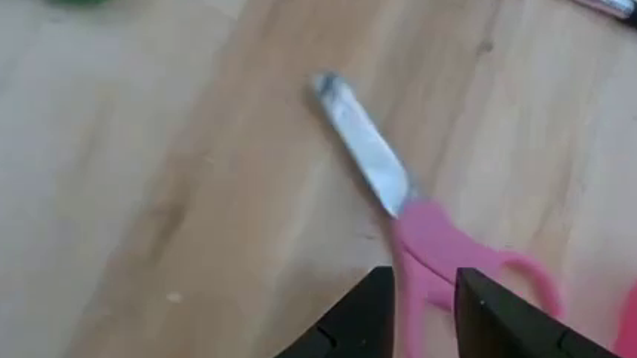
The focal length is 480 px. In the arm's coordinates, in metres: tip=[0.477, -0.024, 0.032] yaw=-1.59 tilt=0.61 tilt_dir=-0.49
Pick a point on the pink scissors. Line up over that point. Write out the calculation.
Pink scissors: pixel (434, 248)
Spot straight below the gripper: (374, 288)
Error right in the image ~ 0.017 m
Error up in the image ~ 0.011 m
Image right, in the arm's axes = (cos(yaw), sin(yaw)) = (cos(-1.59), sin(-1.59)) = (-0.019, -1.000)
Image up, in the arm's axes = (-sin(yaw), cos(yaw)) = (1.000, -0.019)
Move = error right * image right + error up * image up = 0.017 * (-0.019, -1.000) + 0.011 * (1.000, -0.019) = (0.011, -0.017) m
Goal = tip + move = (0.477, -0.024) + (0.011, -0.017) = (0.488, -0.041) m
Distance to move = sqrt(0.011**2 + (-0.017)**2) = 0.02025 m
Already lined up (within 0.02 m)? 0.02025 >= 0.02, so no
